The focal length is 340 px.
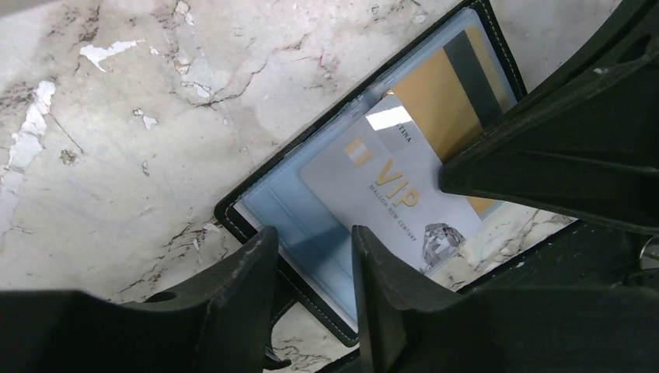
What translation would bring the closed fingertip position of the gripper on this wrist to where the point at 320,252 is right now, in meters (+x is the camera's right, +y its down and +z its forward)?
(0.001, 0.012, 0.015)

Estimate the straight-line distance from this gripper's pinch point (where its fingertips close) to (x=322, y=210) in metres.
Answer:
0.014

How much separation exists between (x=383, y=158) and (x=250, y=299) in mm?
96

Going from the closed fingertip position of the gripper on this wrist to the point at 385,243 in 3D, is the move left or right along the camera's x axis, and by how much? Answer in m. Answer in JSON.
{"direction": "right", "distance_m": 0.035}

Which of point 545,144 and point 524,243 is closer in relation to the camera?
point 545,144

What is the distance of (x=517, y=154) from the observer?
134 millimetres

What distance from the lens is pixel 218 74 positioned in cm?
13.3

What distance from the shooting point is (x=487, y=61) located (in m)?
0.167

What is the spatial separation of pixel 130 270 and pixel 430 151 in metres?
0.146

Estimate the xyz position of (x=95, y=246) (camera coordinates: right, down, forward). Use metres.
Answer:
(-0.094, 0.022, 0.132)

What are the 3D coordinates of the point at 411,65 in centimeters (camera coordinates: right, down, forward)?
(3.6, -5.8, 15.5)

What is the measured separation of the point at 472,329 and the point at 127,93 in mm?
137

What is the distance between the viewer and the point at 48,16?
11.2cm

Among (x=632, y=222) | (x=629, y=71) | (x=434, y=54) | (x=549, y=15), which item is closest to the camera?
(x=629, y=71)

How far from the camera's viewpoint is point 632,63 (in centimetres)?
10.1

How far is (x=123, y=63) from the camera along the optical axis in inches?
4.79

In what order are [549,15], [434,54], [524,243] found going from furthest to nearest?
[524,243]
[549,15]
[434,54]

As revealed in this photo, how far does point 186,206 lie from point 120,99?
1.86 inches

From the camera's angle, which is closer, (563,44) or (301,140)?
(301,140)

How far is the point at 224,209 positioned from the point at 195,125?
0.120 ft

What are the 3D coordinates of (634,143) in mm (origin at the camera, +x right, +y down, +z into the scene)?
(106, -16, 116)

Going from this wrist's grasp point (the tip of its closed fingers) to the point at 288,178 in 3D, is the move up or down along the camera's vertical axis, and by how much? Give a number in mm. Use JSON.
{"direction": "up", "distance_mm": 24}

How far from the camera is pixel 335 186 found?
0.521ft

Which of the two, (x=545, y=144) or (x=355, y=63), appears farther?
(x=355, y=63)

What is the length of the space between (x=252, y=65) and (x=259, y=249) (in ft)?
0.247

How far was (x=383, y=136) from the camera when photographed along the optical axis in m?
0.160

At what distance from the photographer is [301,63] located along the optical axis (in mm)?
142
